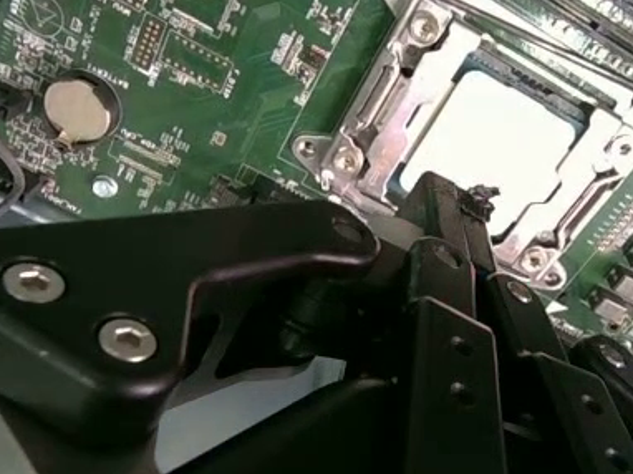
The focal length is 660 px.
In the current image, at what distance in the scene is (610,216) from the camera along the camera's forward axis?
0.667 feet

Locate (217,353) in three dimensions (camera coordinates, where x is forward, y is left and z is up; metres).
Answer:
(0.098, 0.014, -0.017)

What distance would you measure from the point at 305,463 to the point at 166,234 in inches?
1.44

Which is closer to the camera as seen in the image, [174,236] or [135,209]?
[174,236]

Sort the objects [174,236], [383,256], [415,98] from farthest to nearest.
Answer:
[415,98] → [383,256] → [174,236]

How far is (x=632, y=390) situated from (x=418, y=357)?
4.5 cm

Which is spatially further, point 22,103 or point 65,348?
point 22,103

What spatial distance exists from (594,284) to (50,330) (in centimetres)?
19.1

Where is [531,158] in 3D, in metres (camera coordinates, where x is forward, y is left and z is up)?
(0.190, -0.064, 0.024)

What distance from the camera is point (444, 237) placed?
129mm

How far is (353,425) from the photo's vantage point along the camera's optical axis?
0.079m

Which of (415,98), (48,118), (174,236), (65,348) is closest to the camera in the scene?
(65,348)

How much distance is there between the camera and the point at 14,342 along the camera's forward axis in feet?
0.225

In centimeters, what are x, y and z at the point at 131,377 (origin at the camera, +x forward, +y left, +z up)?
(6.9, 1.9, -1.4)

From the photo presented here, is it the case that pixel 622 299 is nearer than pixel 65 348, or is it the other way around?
pixel 65 348

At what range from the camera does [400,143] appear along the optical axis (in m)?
0.194

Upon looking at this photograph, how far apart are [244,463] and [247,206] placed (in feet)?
0.150

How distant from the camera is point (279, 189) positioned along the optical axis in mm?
213

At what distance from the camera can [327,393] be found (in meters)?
0.084

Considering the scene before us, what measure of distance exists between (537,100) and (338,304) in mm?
109

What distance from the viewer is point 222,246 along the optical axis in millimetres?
93

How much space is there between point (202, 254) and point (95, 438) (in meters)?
0.028

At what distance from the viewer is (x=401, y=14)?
0.180 meters
